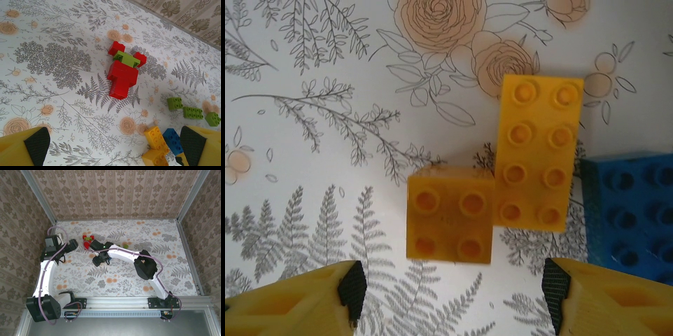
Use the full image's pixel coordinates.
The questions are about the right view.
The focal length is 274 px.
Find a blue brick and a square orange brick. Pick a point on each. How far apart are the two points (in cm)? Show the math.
Blue brick: pixel (631, 210), depth ≈ 10.9 cm
Square orange brick: pixel (449, 218), depth ≈ 9.8 cm
Gap across the image ≈ 7.4 cm
Depth gap = 10.9 - 9.8 = 1.1 cm
Distance = sqrt(gap across the image^2 + depth gap^2) = sqrt(7.4^2 + 1.1^2) = 7.5 cm
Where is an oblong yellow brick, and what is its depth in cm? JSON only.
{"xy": [540, 151], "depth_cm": 11.0}
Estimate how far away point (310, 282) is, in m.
0.075
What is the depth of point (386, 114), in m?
0.134
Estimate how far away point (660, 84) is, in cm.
12.2
